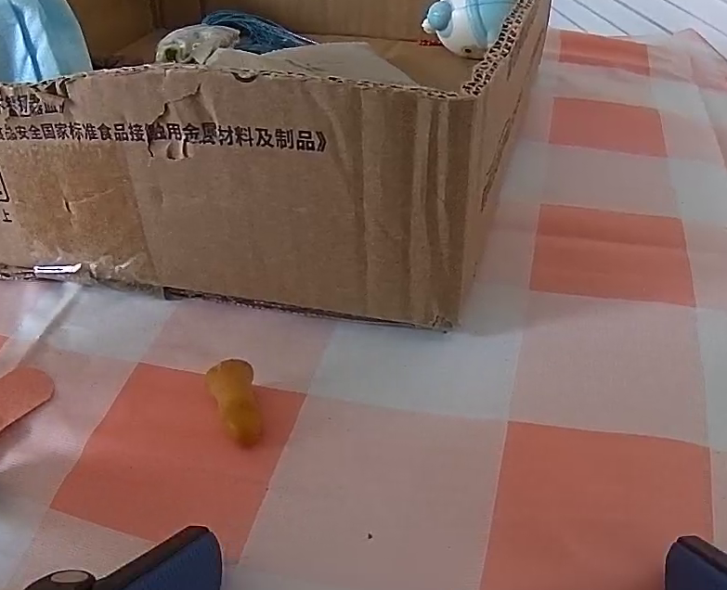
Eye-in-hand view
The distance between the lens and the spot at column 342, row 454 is 17.4cm.
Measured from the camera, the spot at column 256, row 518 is 15.9cm away.
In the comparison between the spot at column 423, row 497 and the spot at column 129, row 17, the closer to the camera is the spot at column 423, row 497.
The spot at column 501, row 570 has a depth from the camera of 14.1cm.
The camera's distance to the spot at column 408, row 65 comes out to 35.3cm.
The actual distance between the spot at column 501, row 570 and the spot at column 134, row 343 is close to 13.2cm.
